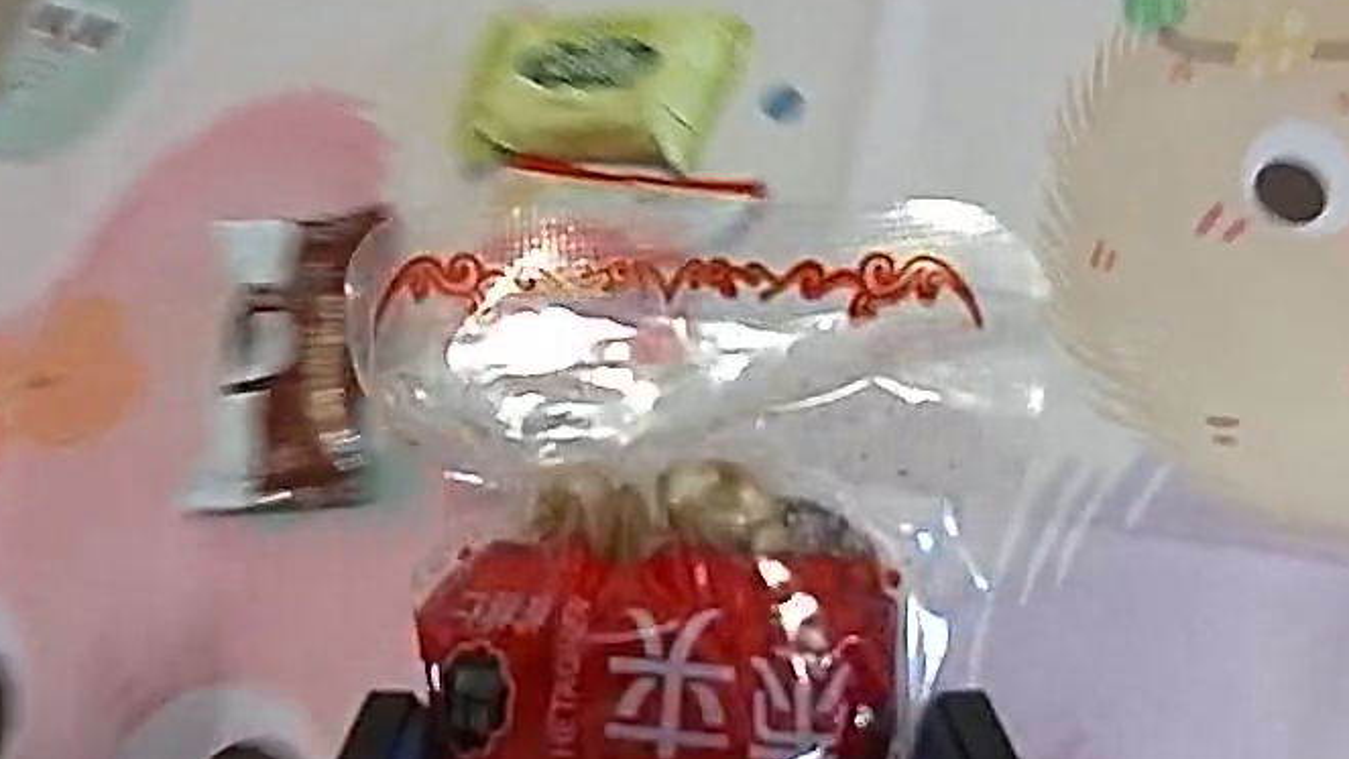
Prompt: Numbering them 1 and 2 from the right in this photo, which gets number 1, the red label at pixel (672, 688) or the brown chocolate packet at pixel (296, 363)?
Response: The red label.

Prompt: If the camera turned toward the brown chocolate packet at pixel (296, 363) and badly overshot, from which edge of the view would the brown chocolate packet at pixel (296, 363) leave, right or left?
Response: Right.

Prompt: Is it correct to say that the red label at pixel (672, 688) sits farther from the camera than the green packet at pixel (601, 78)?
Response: No.

